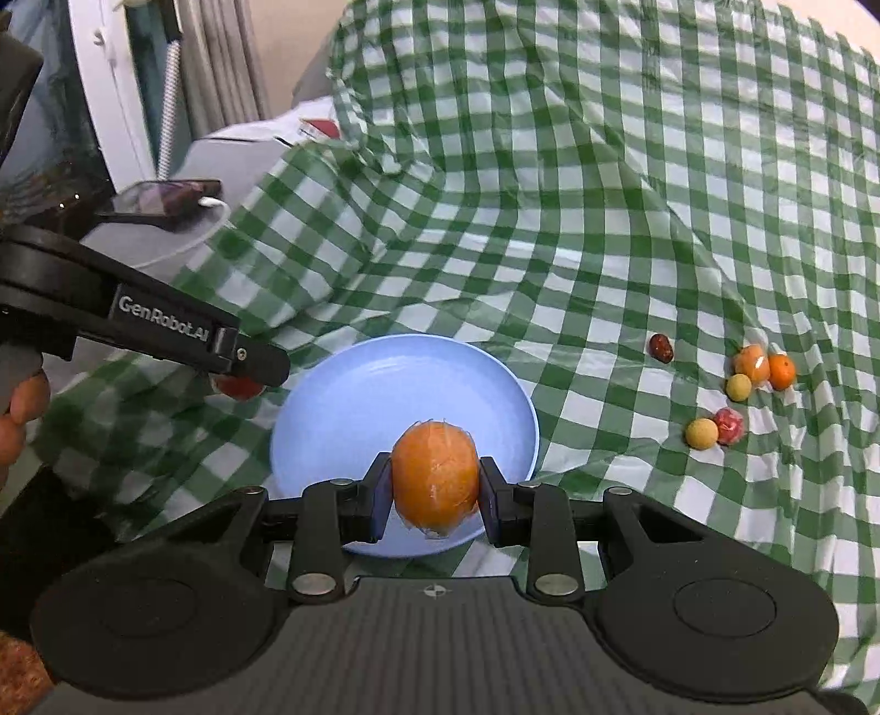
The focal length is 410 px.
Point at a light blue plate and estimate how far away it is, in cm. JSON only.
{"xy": [346, 413], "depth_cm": 32.8}
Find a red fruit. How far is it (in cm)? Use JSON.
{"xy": [731, 425], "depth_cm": 27.3}
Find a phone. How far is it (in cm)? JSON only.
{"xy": [163, 204], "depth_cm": 30.9}
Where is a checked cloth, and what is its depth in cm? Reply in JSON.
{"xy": [548, 185], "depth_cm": 48.4}
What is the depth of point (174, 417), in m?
0.297
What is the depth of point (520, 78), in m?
0.453
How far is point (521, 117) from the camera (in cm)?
47.2
